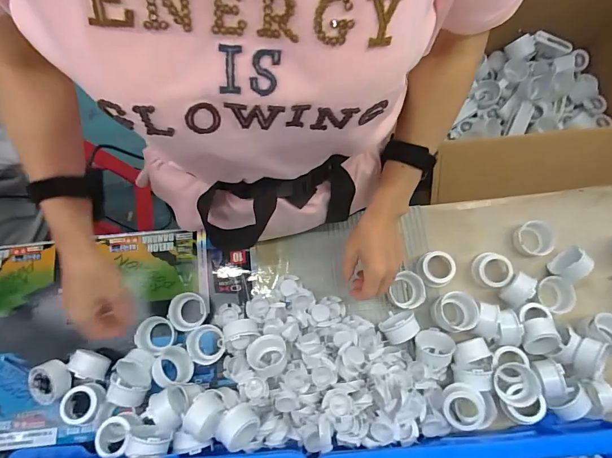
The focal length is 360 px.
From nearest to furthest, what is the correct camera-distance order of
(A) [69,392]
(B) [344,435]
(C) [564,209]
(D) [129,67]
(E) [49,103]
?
(D) [129,67], (E) [49,103], (B) [344,435], (A) [69,392], (C) [564,209]

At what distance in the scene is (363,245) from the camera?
0.45 m

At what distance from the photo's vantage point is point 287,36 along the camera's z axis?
0.19 metres

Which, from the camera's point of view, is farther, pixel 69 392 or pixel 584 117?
pixel 584 117

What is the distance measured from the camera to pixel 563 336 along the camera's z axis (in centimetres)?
49.8

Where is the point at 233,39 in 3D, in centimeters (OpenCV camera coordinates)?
(-3.9, -10.2, 19.4)

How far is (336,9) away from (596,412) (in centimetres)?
58.4

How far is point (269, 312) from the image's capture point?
1.718 feet

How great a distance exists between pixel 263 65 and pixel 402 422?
42.9 centimetres

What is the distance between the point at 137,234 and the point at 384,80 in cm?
48.1

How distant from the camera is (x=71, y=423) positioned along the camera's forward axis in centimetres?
48.3

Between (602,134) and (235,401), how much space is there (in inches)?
38.39

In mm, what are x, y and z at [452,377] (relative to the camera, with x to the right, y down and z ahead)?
(208, 211, 510)

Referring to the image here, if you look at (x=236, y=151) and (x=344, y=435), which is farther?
(x=344, y=435)

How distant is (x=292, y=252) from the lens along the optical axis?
567mm

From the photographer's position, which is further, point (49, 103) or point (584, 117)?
point (584, 117)

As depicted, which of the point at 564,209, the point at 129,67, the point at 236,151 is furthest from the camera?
the point at 564,209

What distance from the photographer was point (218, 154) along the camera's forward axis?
27.5 cm

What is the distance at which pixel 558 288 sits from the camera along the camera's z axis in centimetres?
54.8

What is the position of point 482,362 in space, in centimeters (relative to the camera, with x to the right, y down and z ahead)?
(25.6, 19.3, 52.1)

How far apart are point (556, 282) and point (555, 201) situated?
0.13 metres

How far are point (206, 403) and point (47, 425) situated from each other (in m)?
0.26

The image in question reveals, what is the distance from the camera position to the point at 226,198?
0.41 metres
